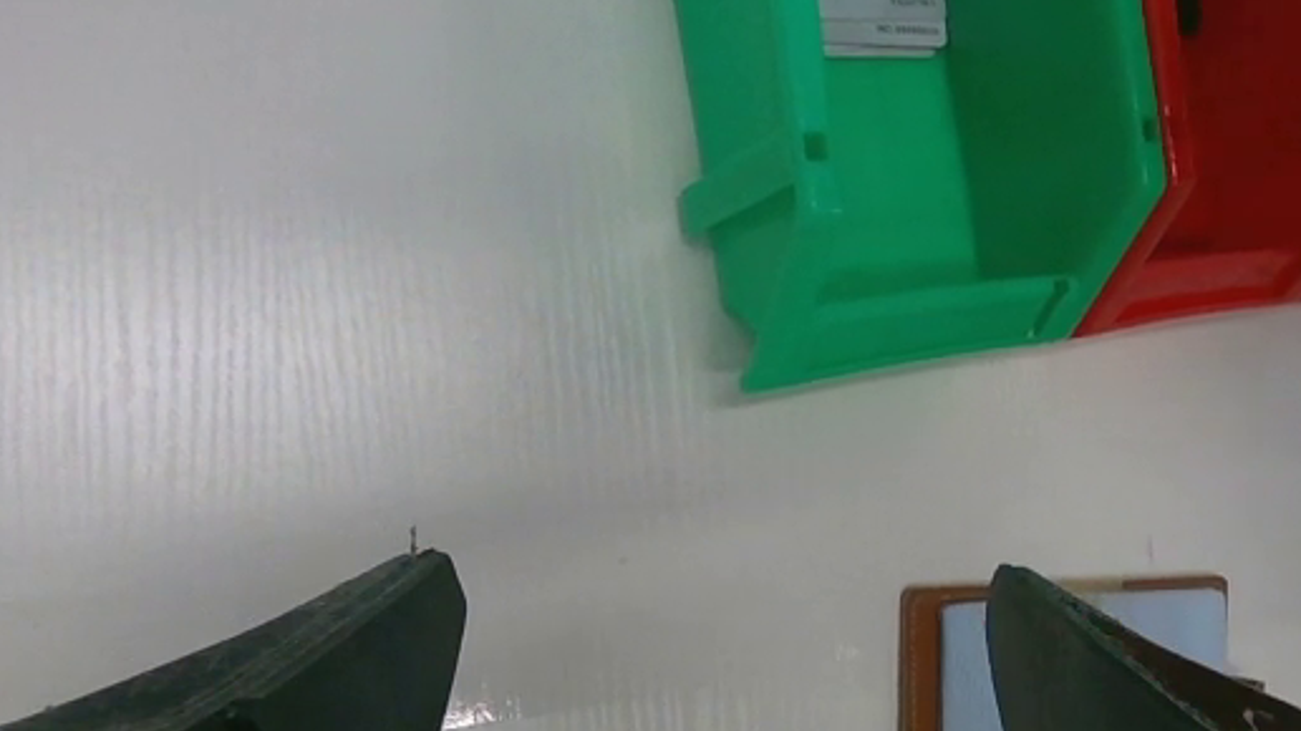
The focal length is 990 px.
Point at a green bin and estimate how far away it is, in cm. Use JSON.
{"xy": [893, 207], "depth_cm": 33.2}
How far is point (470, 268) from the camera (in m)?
0.274
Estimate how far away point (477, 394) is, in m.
0.275
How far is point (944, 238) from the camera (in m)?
0.340
